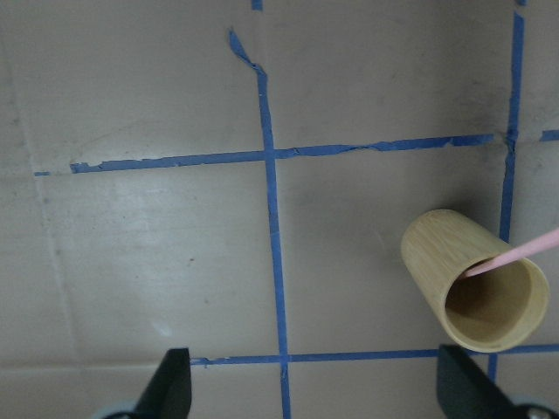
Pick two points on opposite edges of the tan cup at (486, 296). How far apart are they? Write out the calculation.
Actual size ≈ 14.1 cm
Edges: (403, 235), (533, 330)
Size in the image = √((533 - 403)² + (330 - 235)²) = 161 px
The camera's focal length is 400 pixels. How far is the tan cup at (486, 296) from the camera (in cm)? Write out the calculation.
Depth = focal length × actual size / size in the image = 400 × 14.1 / 161 = 35.0 cm
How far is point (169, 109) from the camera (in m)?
0.40
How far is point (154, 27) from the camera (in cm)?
38.0
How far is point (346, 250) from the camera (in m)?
0.43
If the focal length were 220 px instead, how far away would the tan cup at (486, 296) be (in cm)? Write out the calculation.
Depth = focal length × actual size / size in the image = 220 × 14.1 / 161 = 19.3 cm
